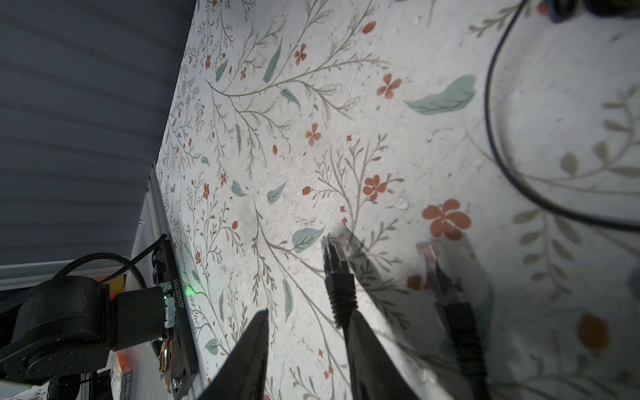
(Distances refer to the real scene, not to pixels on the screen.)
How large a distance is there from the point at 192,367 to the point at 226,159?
0.22 m

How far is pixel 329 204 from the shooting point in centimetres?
13.9

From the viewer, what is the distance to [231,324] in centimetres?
20.9

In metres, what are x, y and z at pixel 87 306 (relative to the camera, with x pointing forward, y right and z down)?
(0.239, -0.236, 0.112)

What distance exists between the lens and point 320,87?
0.498 ft

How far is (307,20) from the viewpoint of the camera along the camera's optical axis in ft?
0.55

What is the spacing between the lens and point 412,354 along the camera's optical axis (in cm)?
6.5

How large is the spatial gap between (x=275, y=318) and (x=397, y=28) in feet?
0.62

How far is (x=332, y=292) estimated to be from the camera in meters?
0.11

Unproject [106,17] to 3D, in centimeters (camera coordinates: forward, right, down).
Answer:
(34.1, -30.8, -25.4)

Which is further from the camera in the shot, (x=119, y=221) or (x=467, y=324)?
(x=119, y=221)

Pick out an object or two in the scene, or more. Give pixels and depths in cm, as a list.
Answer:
- black plug [337, 273]: 11.1 cm

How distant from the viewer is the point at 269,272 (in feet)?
0.58

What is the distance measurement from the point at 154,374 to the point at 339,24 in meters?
0.51

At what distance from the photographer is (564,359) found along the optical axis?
0.07 m

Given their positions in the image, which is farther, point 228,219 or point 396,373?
point 228,219

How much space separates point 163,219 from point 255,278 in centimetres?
30.2

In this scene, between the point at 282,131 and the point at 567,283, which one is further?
the point at 282,131
